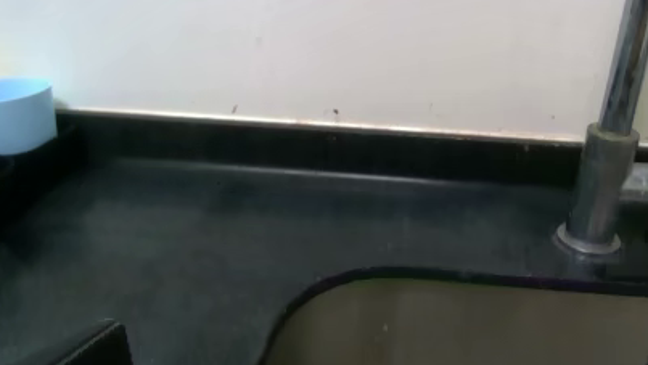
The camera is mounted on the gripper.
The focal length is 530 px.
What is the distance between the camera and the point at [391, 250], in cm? 39.4 cm from the camera.
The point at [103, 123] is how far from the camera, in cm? 53.1 cm, roughly.
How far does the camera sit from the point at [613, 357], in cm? I'd estimate 35.4 cm.
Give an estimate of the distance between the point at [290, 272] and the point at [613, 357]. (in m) 0.238 m
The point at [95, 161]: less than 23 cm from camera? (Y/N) N
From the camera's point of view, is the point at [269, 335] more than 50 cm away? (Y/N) N
